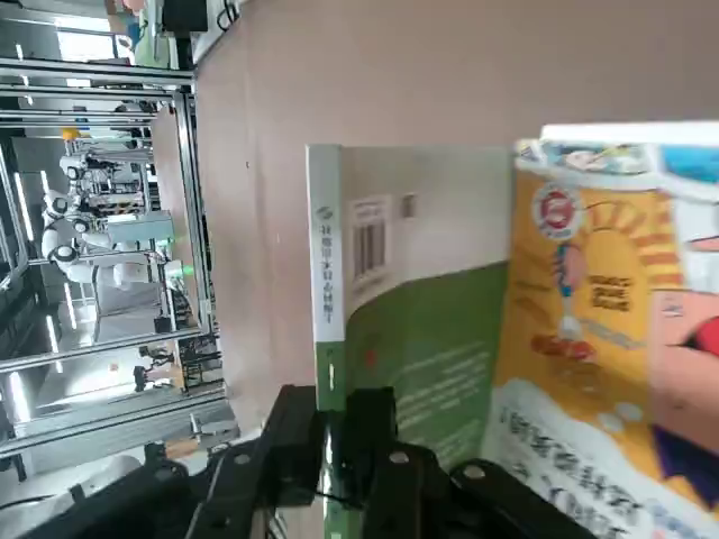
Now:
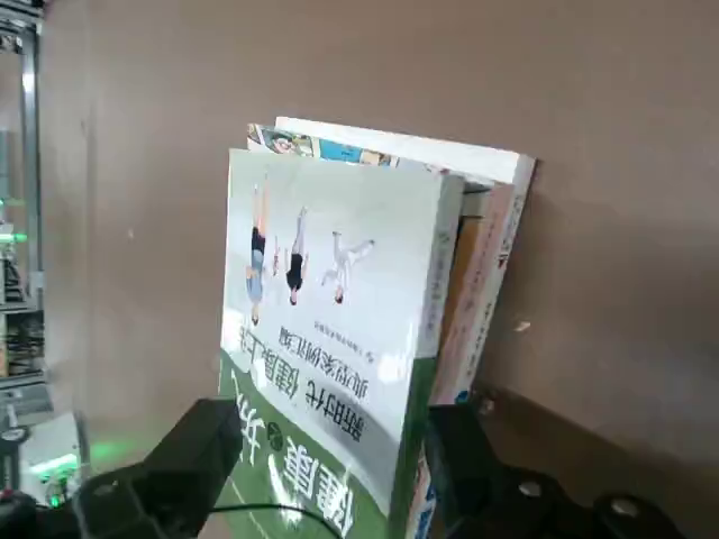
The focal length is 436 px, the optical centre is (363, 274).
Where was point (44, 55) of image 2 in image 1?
[199, 110]
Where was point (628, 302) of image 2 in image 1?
out of view
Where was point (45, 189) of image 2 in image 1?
[210, 226]
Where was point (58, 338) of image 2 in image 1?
[237, 359]
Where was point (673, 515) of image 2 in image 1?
out of view
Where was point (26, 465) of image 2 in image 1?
hidden
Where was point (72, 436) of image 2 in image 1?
hidden
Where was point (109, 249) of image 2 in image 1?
[290, 278]
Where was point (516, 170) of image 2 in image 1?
out of view
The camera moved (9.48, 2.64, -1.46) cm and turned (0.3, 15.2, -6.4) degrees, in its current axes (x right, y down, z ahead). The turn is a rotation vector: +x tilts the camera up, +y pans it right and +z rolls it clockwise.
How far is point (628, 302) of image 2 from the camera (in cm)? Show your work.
In image 1: out of view, so can't triangulate
Estimated depth ≈ 14.2 cm
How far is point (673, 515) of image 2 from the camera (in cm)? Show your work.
In image 1: out of view, so can't triangulate
Estimated depth ≈ 13.5 cm
